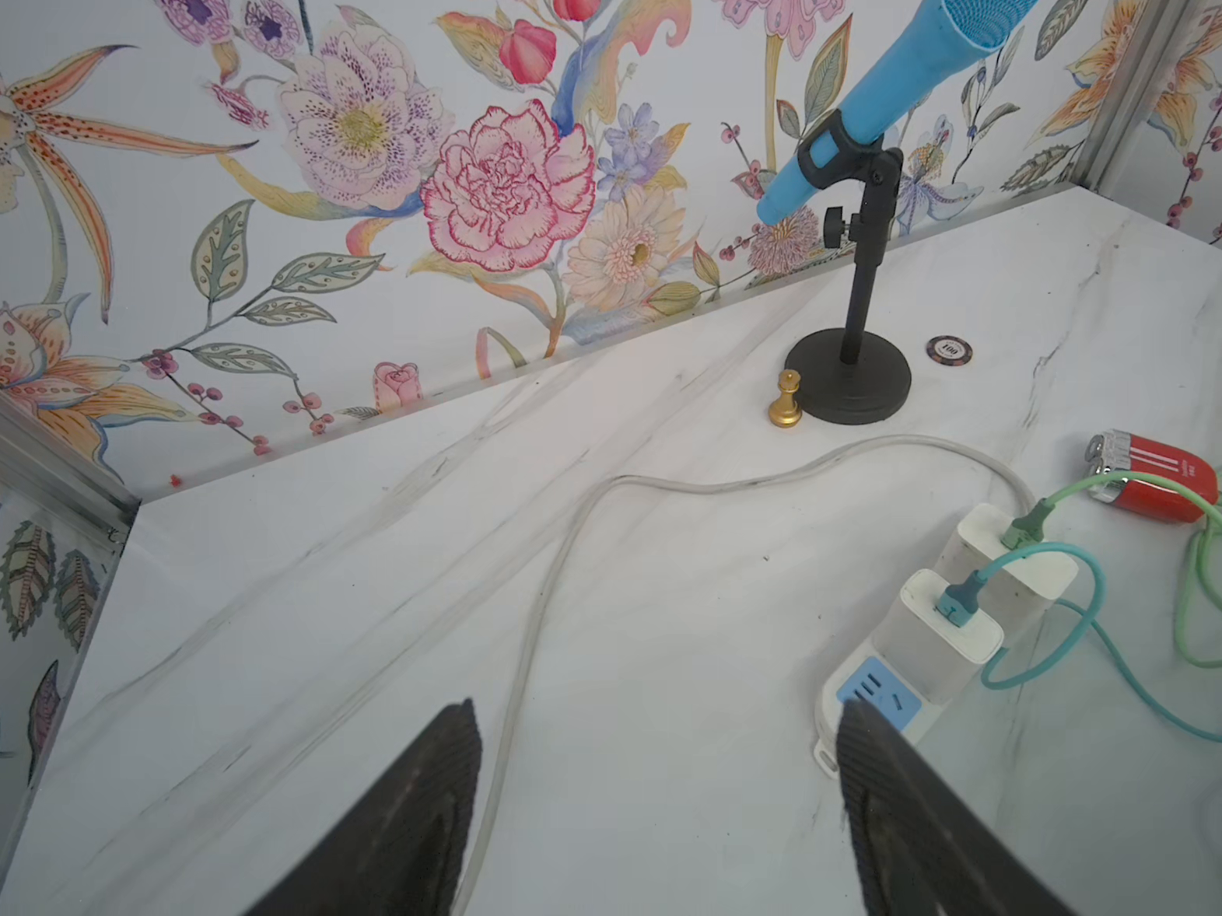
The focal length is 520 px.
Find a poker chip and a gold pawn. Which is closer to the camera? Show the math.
Poker chip: at (950, 350), depth ≈ 50.4 cm
Gold pawn: at (784, 412), depth ≈ 45.5 cm
Comparison: 45.5 < 50.4
Closer to the camera: gold pawn
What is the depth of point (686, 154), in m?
0.501
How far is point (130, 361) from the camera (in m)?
0.434
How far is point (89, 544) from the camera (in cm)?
47.7
